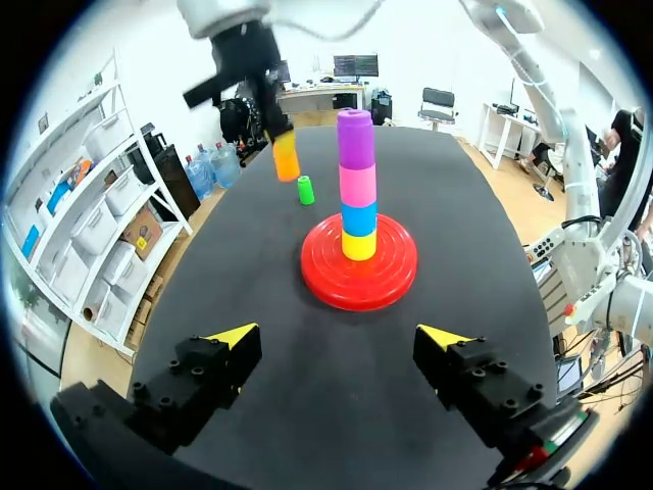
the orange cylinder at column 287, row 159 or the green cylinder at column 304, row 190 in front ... The orange cylinder.
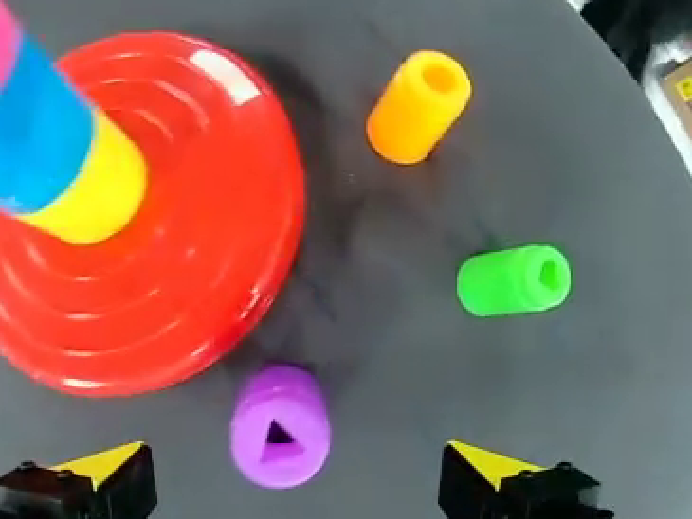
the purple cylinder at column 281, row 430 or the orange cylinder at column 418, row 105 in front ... The purple cylinder.
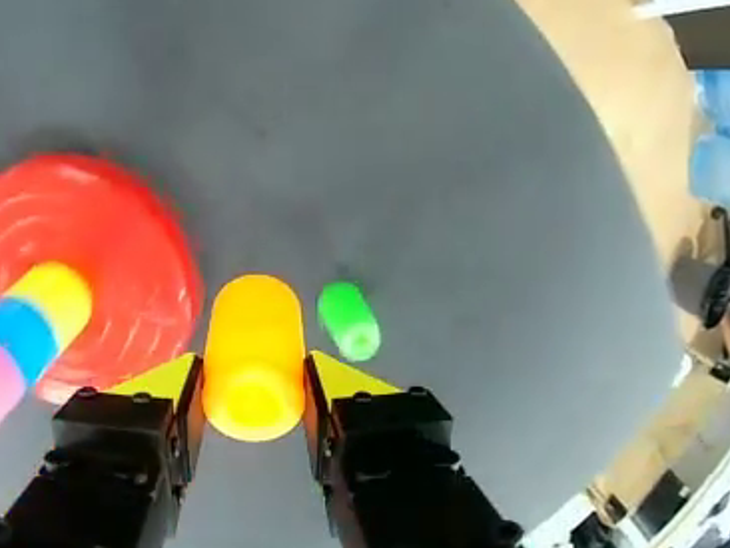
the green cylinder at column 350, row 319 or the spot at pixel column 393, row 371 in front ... The green cylinder at column 350, row 319.
